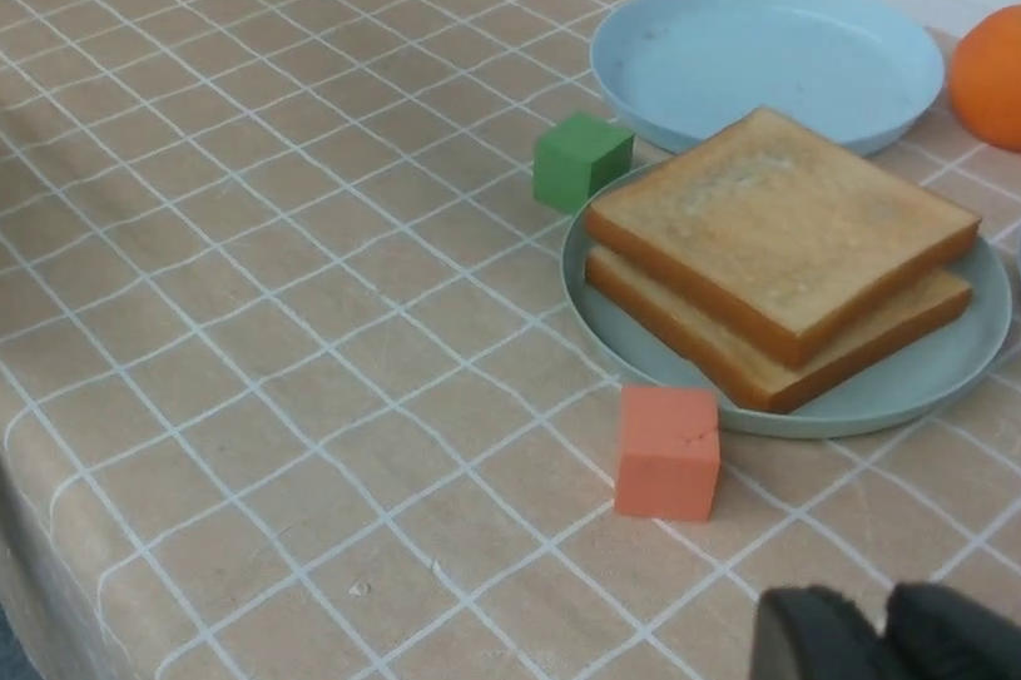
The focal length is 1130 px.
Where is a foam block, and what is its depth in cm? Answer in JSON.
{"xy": [667, 470], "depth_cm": 40.7}
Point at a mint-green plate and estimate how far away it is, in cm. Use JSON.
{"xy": [935, 370], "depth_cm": 46.8}
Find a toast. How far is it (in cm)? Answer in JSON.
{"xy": [767, 223], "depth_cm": 47.6}
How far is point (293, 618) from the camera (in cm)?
40.4
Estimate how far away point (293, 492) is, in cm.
44.4
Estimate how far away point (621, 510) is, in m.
0.43
